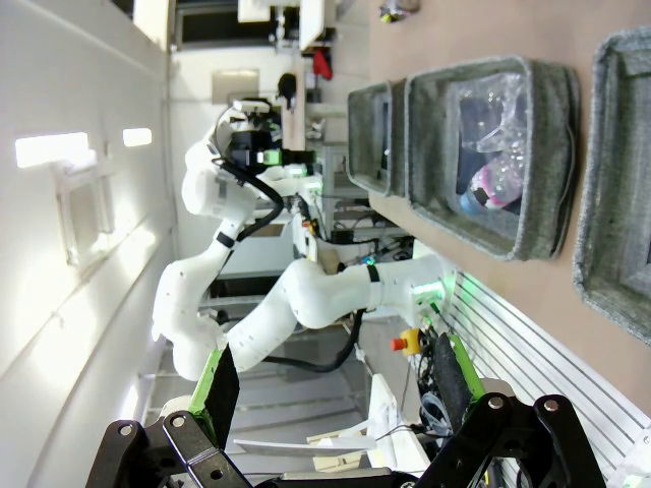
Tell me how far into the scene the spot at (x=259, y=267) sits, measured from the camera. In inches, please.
216.5

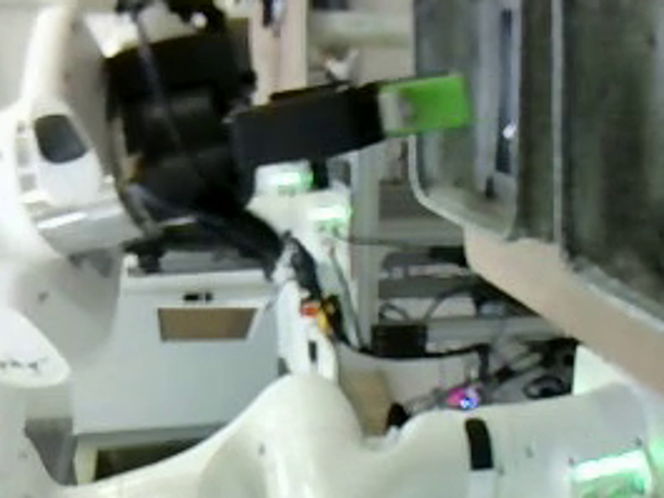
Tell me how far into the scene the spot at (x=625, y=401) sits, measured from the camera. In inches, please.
36.6

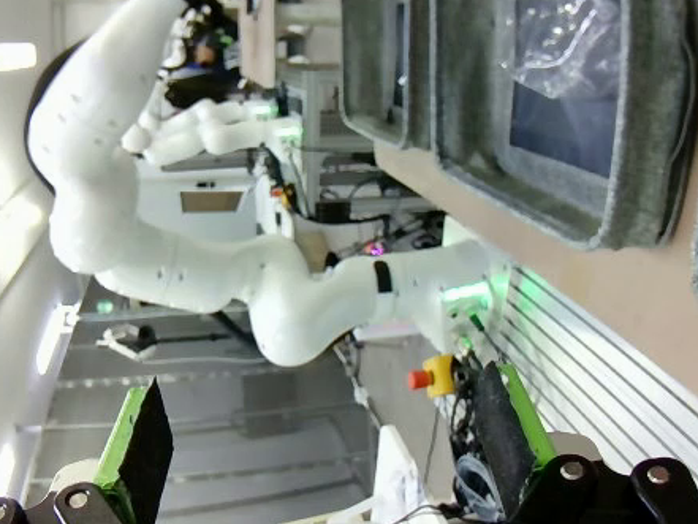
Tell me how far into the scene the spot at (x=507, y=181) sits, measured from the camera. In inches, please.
22.1

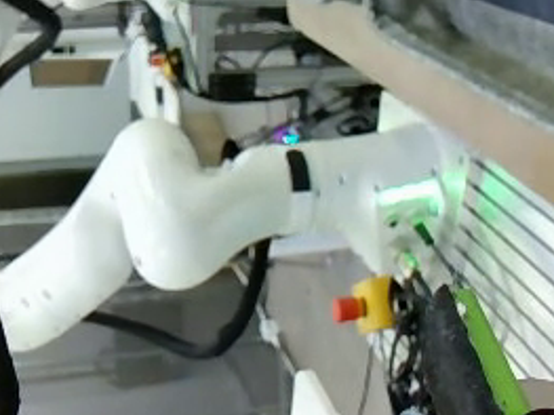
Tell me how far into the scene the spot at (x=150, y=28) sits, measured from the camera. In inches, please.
103.0

